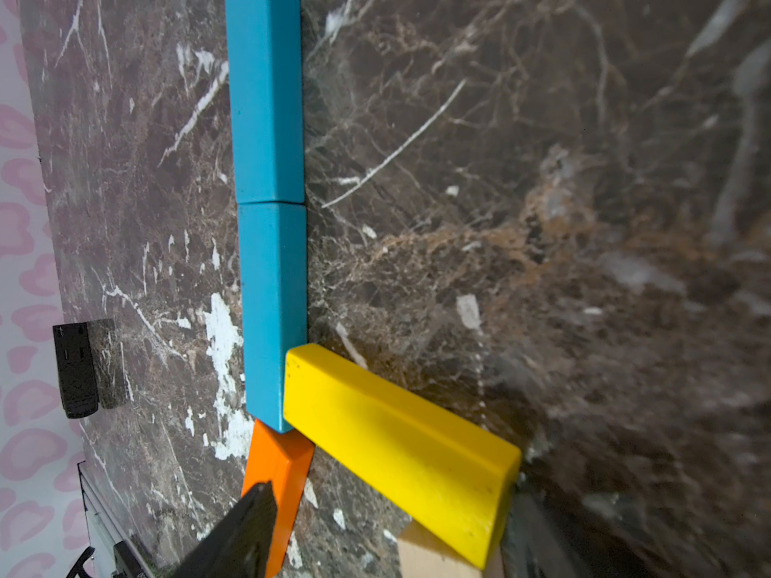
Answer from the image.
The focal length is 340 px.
need to line up on the blue block at (263, 22), how much each way
Report lengths in cm. Tell me briefly.
Adjust 4.6 cm to the left and 11.7 cm up.
How does the arm need to move the fingertips, in the gripper frame, to reach the yellow block at (443, 468) in cm? Tell me briefly.
It needs 1.4 cm to the right, 0.7 cm up and 0.5 cm forward.
Would a 10 cm advance of the TCP along its approach vector fall short of the blue block at (263, 22)?
No.
